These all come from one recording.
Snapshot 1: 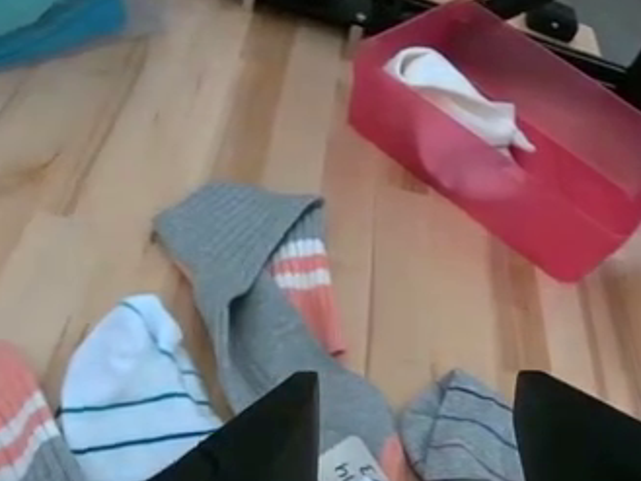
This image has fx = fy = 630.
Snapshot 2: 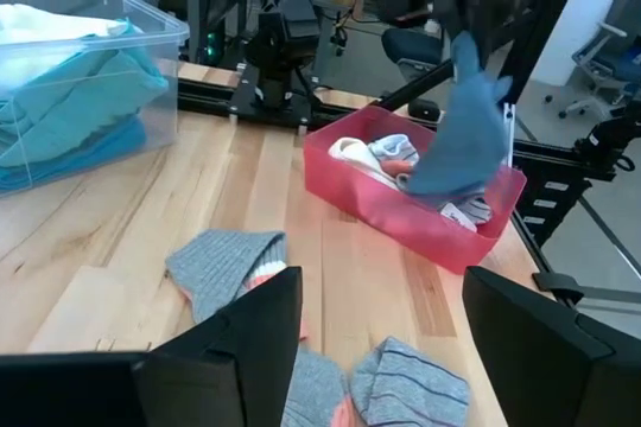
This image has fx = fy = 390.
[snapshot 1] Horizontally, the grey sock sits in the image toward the right.
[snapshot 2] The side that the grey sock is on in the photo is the left.
